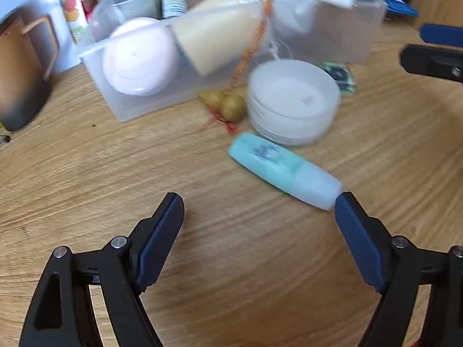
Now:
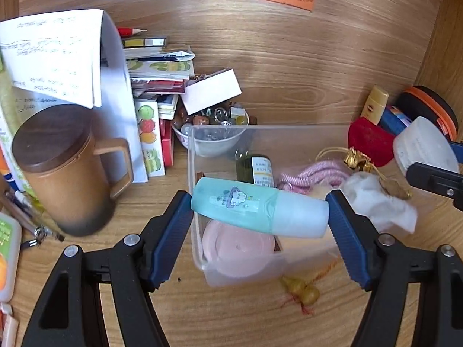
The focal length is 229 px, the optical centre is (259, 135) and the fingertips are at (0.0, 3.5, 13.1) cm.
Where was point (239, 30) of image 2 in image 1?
out of view
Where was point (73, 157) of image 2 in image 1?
[3, 34]
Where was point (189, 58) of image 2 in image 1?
out of view
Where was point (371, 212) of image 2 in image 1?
out of view
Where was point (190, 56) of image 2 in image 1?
out of view
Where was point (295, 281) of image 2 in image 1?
[211, 91]
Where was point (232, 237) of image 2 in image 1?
[128, 46]
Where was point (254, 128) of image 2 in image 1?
out of view
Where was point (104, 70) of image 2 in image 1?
out of view
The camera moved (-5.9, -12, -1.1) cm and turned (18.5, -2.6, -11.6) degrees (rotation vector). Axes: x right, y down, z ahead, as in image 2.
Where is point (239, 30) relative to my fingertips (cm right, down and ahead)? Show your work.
Match in image 1: out of view, so can't triangulate
Depth by eye ≈ 30.4 cm
Right of the camera ≈ -3.0 cm
Down from the camera ≈ -15.0 cm
Offset = (right, down, depth) - fingertips = (-3.0, -15.0, 30.4) - (0.0, 3.5, 13.1) = (-3.0, -18.5, 17.3) cm
If I closed now, would that point be between the fingertips? no
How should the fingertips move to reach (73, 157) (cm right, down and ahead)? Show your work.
Match in image 1: (3, 34)
Lens distortion: too large to triangulate
Depth by eye ≈ 13.7 cm
Right of the camera ≈ -14.8 cm
Down from the camera ≈ 1.8 cm
Offset = (right, down, depth) - fingertips = (-14.8, 1.8, 13.7) - (0.0, 3.5, 13.1) = (-14.8, -1.7, 0.6) cm
If I closed now, would that point be between the fingertips? no
